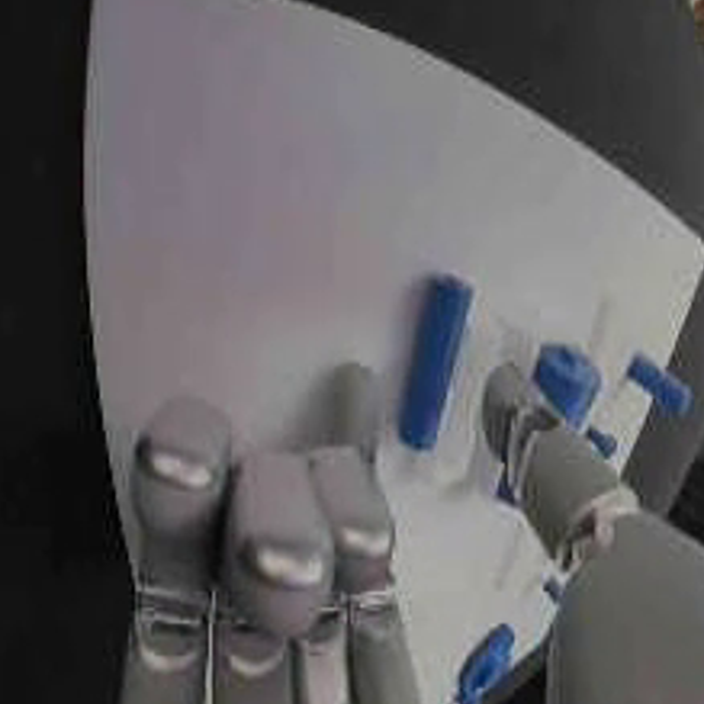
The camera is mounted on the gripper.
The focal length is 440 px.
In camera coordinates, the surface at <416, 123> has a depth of 0.123 metres.
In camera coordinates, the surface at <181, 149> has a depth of 0.096 metres.
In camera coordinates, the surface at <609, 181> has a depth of 0.178 metres.
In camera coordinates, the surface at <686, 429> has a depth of 0.442 metres.
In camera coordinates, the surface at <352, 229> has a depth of 0.125 metres.
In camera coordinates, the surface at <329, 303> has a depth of 0.130 metres.
